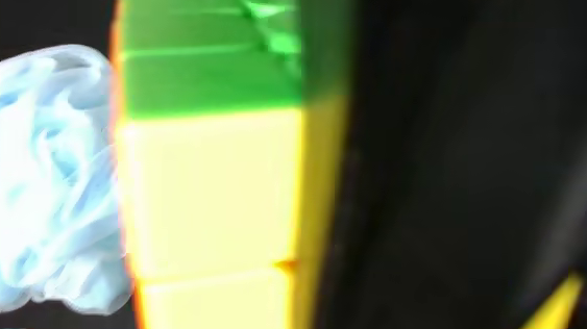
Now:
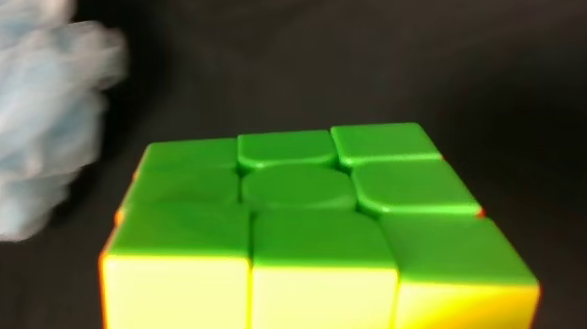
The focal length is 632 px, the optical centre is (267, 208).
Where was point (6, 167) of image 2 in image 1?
[103, 247]
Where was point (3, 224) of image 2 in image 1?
[94, 298]
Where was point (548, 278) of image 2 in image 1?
out of view
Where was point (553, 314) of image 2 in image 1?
out of view
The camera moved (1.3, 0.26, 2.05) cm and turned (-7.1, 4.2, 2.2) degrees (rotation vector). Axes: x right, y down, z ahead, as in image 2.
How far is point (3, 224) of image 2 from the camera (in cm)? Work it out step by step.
Same point in image 1: (94, 298)
Lens distortion: small
Corrected for the turn = (94, 298) rotated by (7.1, -4.2, -2.2) degrees = (47, 228)
Shift in x = 47 - 3 = 44 px
Pixels from centre = 47 - 267 = -220 px
Depth = (focal length * move right - pixels from centre * move ahead) / shift = (632 * 1.3 - (-220) * 2.05) / 44 = (821.6 - (-451)) / 44 = 1272.6 / 44 = 28.9 cm
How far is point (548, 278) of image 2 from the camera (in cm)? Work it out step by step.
Same point in image 1: out of view, so can't triangulate
Depth ≈ 30.0 cm
